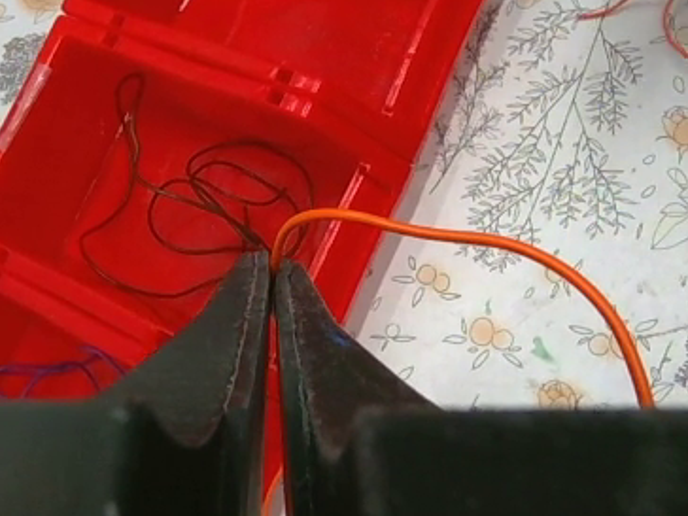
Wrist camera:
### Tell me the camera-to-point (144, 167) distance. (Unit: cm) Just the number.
39.8

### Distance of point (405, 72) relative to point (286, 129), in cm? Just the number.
6.1

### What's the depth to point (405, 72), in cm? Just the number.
33.8

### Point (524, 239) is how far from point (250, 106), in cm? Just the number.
14.4

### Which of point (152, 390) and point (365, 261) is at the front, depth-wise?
point (152, 390)

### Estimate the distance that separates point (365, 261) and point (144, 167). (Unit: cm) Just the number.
14.2

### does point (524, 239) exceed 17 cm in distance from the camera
Yes

